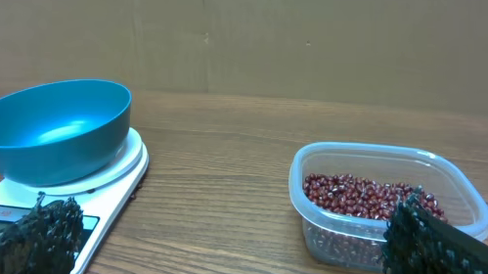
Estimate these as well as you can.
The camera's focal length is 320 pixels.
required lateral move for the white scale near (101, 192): left
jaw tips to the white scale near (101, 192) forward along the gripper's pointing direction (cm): 20.1
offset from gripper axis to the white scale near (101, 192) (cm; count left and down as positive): [15.0, 16.3]
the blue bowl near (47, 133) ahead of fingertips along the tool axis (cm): 28.5
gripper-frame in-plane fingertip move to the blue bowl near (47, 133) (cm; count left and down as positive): [25.0, 13.9]
